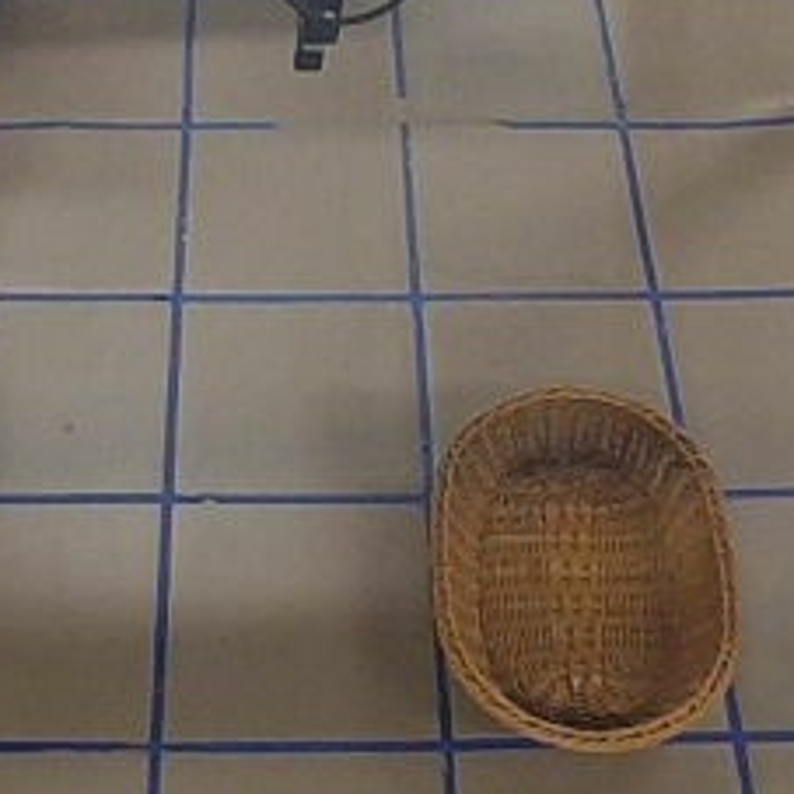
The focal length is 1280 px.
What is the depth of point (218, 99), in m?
1.443
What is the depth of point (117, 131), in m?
1.416
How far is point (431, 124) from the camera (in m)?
1.420
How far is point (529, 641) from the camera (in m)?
1.091
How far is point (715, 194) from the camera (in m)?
1.362
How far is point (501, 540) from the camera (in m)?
1.144
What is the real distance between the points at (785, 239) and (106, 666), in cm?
83.0
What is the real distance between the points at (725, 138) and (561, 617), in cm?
64.3
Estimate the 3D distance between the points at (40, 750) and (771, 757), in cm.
60.2
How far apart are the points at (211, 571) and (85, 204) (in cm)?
46.8
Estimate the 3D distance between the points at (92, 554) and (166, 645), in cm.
11.3
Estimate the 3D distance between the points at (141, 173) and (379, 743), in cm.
69.7
